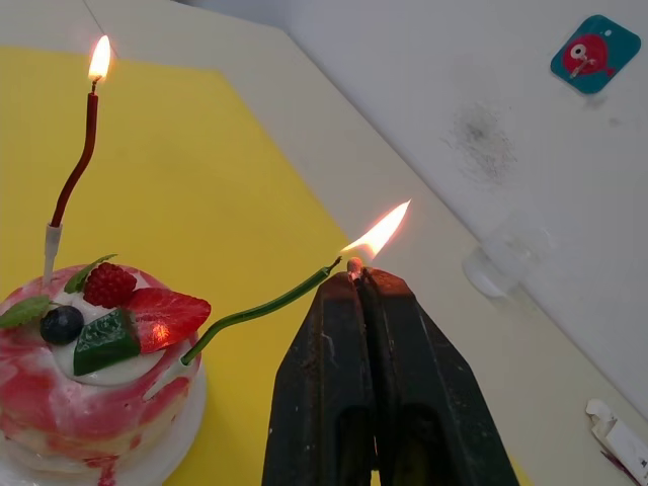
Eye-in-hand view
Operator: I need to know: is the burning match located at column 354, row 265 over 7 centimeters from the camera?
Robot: Yes
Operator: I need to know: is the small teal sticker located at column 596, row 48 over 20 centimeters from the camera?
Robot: Yes
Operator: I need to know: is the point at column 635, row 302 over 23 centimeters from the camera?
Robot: Yes
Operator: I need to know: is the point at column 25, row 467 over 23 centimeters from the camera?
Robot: No
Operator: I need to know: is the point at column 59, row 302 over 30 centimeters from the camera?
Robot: No
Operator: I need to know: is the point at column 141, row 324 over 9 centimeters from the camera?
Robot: Yes
